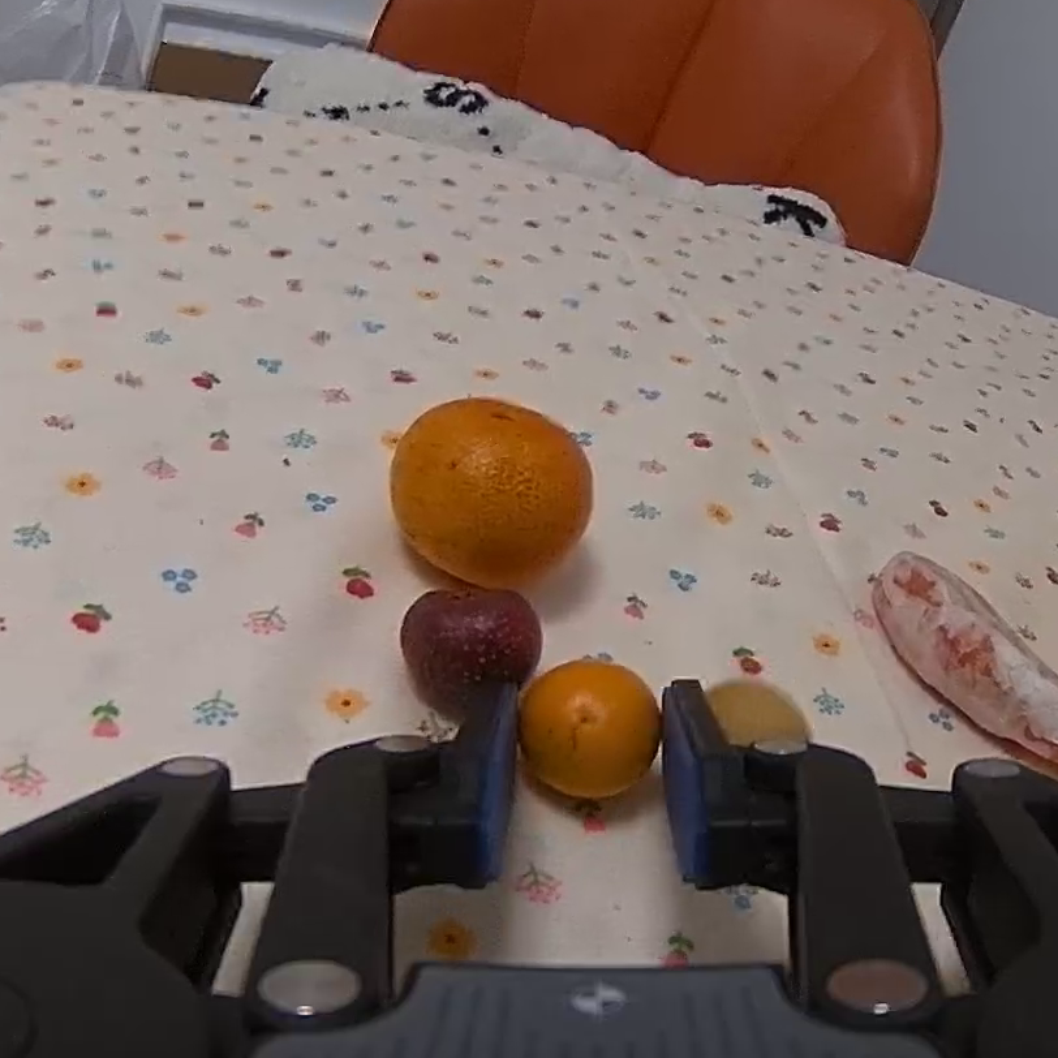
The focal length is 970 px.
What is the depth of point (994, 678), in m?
0.214
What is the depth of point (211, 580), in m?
0.185
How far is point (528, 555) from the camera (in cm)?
19.8
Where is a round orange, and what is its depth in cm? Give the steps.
Pixel: (485, 481)
Edge pixels: (396, 444), (579, 536)
Span in the image = sqrt((579 - 396)^2 + (536 - 444)^2) = 205 px
Real span ≈ 4.2 cm
Distance = focal length * real span / span in the image = 970 * 4.2 / 205 = 19.9 cm
